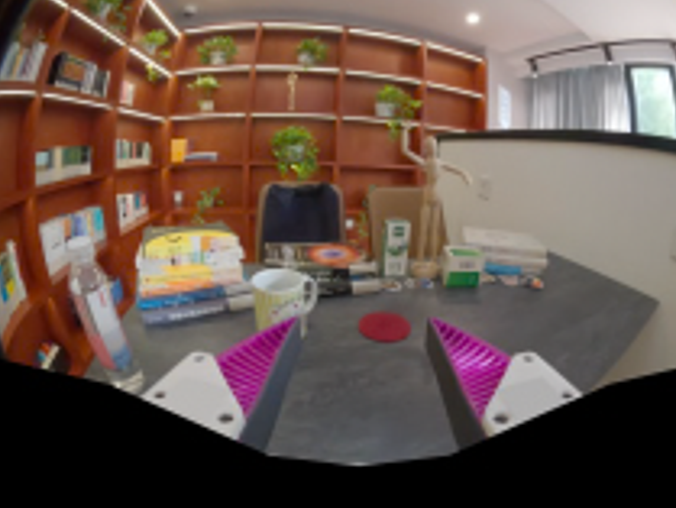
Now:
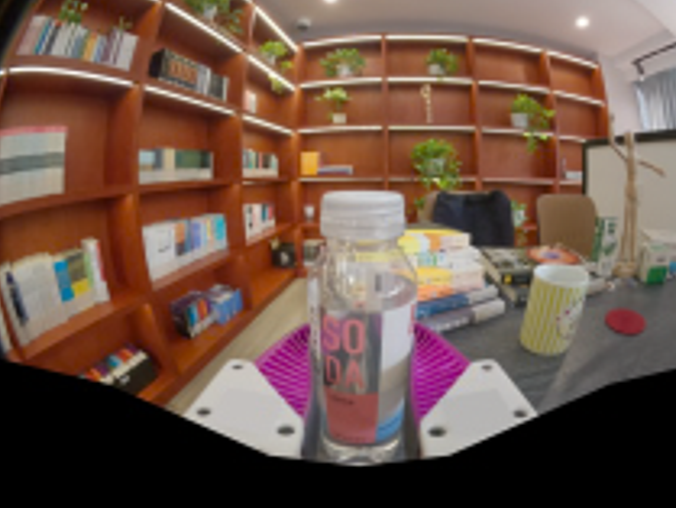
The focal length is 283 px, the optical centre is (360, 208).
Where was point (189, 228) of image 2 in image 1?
[73, 222]
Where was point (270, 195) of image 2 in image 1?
[142, 184]
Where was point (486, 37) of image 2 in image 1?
[363, 27]
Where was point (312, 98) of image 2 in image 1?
[185, 85]
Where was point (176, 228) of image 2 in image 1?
[64, 223]
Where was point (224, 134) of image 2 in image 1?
[102, 128]
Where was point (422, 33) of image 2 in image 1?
[297, 23]
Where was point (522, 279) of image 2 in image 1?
hidden
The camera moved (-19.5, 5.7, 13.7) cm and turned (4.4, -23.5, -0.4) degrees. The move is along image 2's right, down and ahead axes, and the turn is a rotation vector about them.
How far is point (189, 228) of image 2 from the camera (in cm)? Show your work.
In image 1: (73, 222)
Lens distortion: too large to triangulate
Depth by eye ≈ 133.9 cm
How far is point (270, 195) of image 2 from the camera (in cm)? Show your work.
In image 1: (142, 184)
Lens distortion: too large to triangulate
Depth by eye ≈ 255.2 cm
